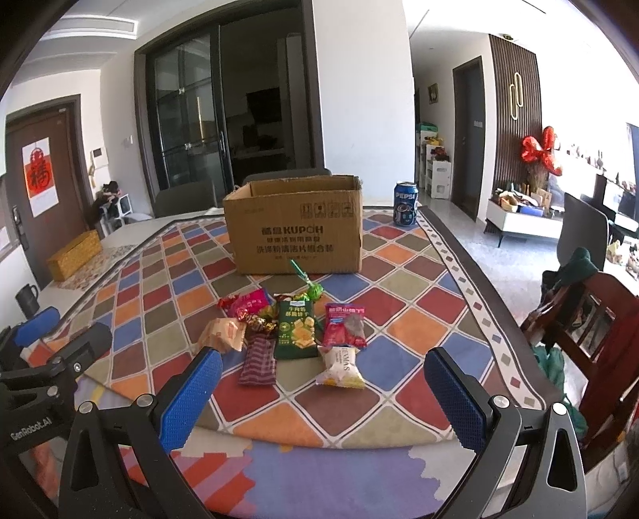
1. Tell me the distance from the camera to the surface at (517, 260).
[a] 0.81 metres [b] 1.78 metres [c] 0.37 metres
b
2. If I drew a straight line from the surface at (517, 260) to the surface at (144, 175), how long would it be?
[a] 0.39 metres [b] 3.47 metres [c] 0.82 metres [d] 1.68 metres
b
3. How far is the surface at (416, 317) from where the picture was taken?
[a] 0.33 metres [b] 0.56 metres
a
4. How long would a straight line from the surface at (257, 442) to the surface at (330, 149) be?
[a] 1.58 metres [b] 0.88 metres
a
